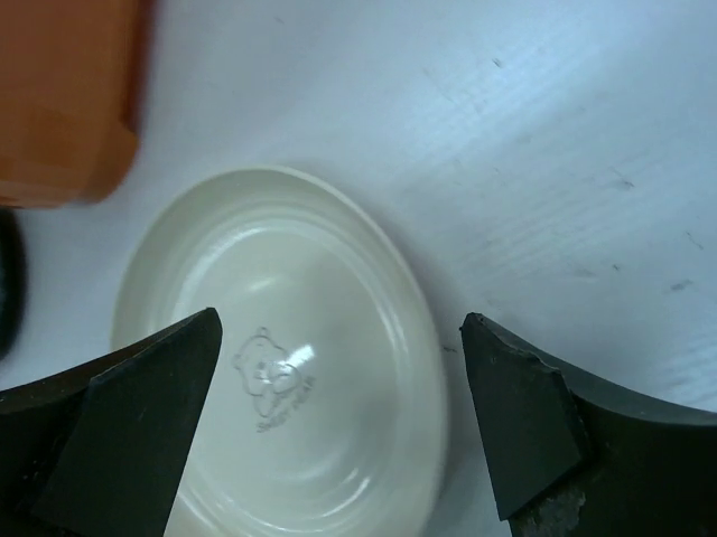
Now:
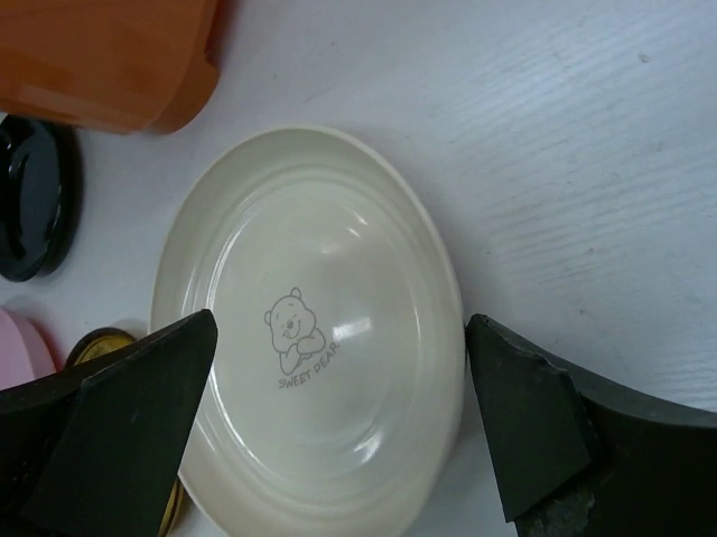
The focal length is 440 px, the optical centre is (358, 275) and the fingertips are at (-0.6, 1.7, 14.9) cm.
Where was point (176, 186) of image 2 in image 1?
[117, 249]
